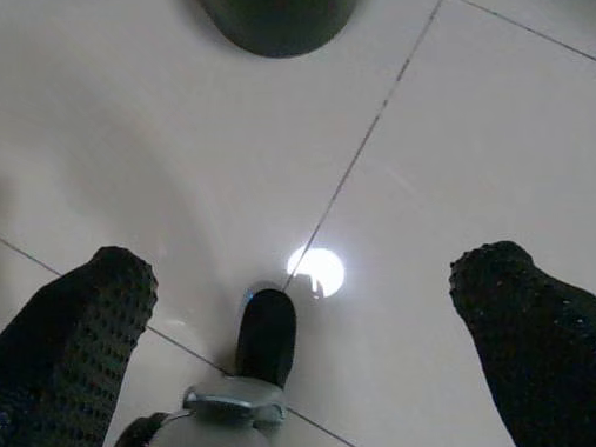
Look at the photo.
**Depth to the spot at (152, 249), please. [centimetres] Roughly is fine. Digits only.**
61

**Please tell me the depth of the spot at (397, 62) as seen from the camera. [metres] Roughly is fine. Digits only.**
0.64

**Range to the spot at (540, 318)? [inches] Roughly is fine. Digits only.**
3

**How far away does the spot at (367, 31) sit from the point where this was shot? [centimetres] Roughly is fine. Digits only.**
64

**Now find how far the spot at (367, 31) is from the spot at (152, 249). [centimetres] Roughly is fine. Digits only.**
41

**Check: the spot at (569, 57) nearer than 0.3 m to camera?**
no

